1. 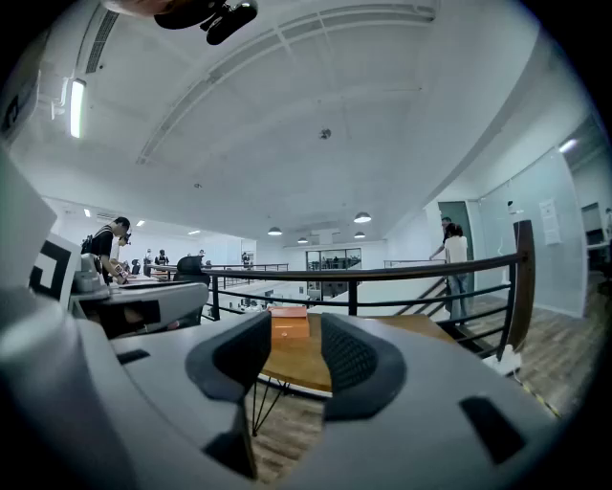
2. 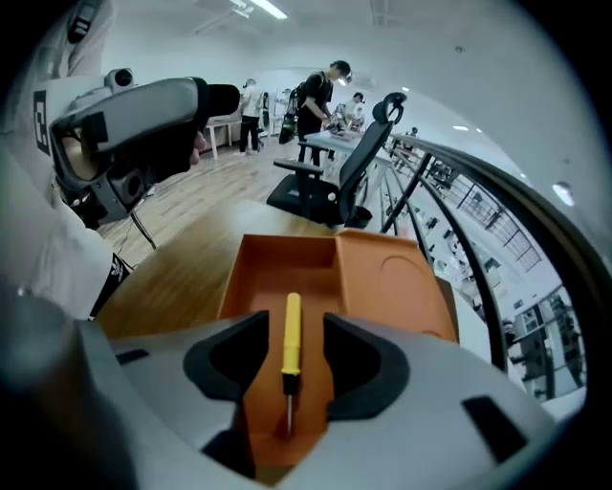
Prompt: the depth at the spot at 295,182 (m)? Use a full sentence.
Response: Measured from the camera, the spot at 295,182 is 1.02 metres away.

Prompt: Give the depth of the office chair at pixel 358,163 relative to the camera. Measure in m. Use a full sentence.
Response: The camera sees the office chair at pixel 358,163 at a depth of 0.62 metres.

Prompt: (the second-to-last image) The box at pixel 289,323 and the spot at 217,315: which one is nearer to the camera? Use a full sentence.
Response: Measured from the camera, the closer of the box at pixel 289,323 and the spot at 217,315 is the box at pixel 289,323.

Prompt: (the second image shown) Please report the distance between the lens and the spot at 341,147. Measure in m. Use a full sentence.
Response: Looking through the camera, the spot at 341,147 is about 1.05 metres away.

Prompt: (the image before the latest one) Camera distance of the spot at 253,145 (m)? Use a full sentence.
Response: From the lens, the spot at 253,145 is about 2.33 metres away.

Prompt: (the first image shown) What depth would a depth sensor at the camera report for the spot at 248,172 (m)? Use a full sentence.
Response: The spot at 248,172 is at a depth of 3.01 metres.

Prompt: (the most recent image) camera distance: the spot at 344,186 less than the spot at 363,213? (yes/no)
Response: Yes

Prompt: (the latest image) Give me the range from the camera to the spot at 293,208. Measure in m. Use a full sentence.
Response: As far as I can tell, the spot at 293,208 is 0.85 metres from the camera.

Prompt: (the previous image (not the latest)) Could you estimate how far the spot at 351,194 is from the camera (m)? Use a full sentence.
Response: The range from the camera to the spot at 351,194 is 3.94 metres.

